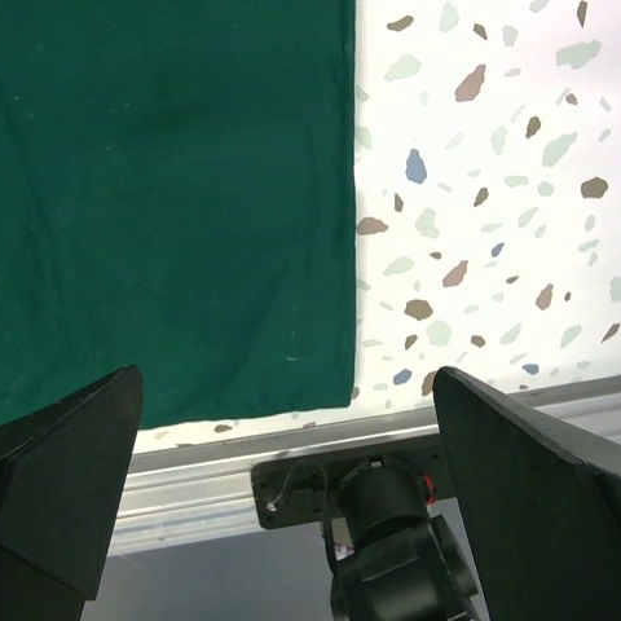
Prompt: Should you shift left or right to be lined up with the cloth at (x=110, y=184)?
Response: left

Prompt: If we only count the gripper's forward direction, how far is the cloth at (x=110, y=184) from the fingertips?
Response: 0.158 m

